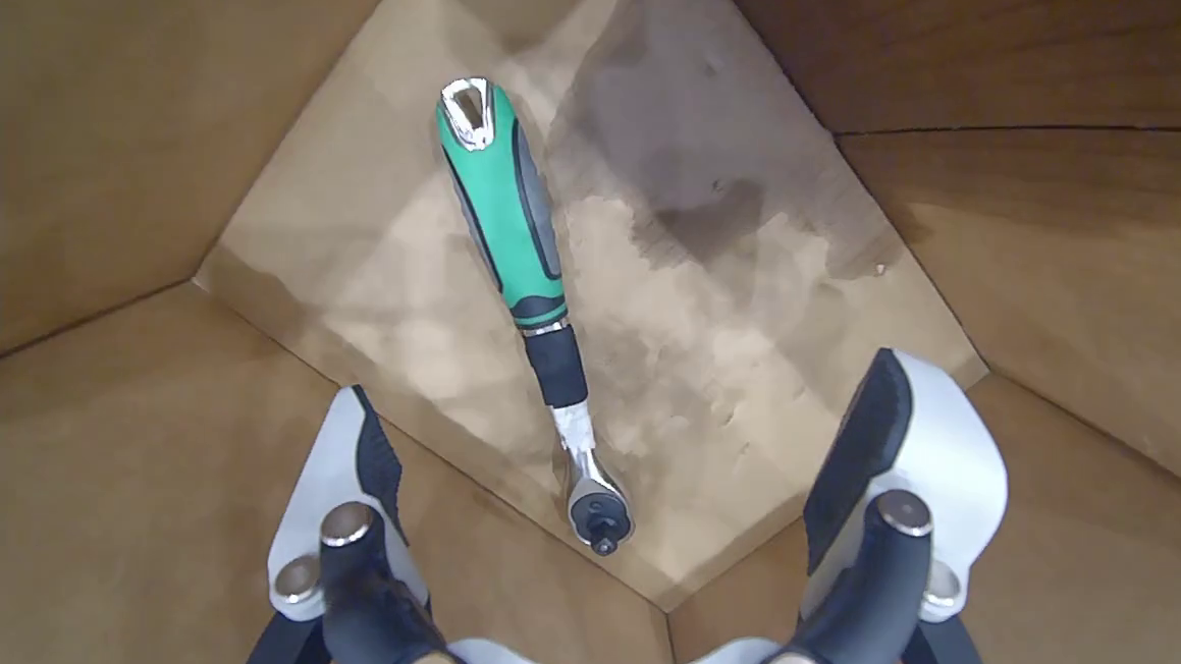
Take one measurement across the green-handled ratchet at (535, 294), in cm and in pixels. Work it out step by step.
True size ≈ 19.7 cm
Opposite edges: (461, 79), (621, 541)
Size in pixels = √((621 - 461)² + (541 - 79)²) = 489 px
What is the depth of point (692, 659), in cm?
25.1
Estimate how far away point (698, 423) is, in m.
0.24
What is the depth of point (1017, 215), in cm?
12.8
